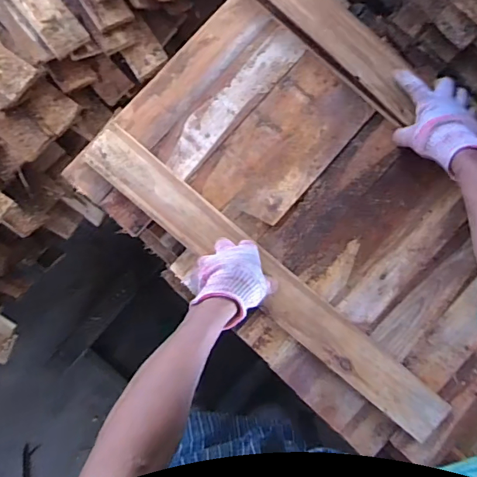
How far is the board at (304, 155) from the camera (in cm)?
67.3
